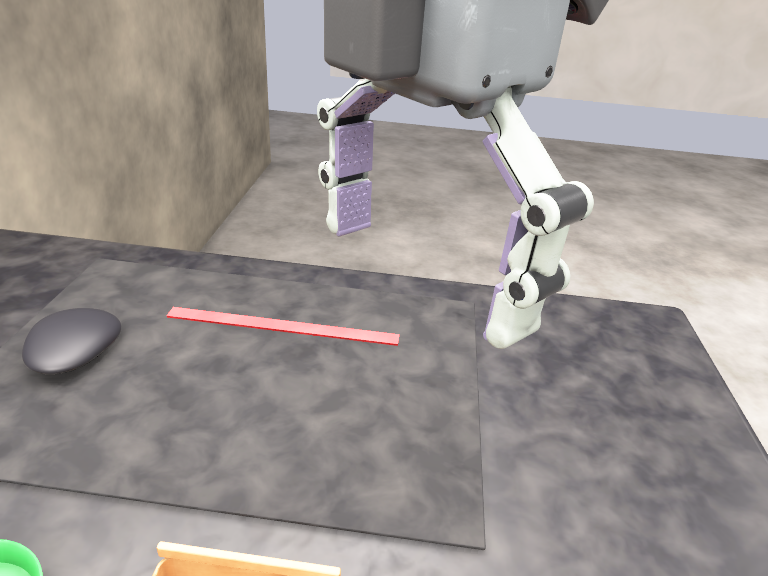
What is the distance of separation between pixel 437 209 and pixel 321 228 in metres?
0.625

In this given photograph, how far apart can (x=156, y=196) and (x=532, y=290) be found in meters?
1.896

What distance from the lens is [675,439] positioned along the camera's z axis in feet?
1.997

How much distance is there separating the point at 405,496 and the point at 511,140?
40.4 centimetres

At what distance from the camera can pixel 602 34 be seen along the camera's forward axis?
462.1 centimetres

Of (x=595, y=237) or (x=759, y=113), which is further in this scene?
(x=759, y=113)

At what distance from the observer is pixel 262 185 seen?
2.915 metres

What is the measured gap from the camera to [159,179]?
6.211ft

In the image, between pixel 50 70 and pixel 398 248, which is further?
pixel 398 248

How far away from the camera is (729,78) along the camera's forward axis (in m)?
4.694

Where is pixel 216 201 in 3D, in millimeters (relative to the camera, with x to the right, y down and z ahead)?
(-731, -377, 2434)

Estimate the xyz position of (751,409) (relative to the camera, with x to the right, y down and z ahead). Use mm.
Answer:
(1146, 379, 1739)

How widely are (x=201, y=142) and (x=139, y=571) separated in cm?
199.8

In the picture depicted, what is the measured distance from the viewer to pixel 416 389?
63.9 centimetres

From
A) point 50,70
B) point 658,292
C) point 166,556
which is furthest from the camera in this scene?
point 658,292

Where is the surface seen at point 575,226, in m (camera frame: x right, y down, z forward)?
(0.947, -0.304, 2.757)

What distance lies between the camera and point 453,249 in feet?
8.119

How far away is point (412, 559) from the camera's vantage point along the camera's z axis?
1.552 feet

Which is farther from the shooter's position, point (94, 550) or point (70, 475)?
point (70, 475)

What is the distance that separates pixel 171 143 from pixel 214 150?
0.402 m

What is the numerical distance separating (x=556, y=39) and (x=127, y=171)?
1726 millimetres

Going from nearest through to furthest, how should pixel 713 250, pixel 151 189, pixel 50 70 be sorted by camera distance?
pixel 50 70
pixel 151 189
pixel 713 250

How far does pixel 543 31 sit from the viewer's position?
0.635 feet
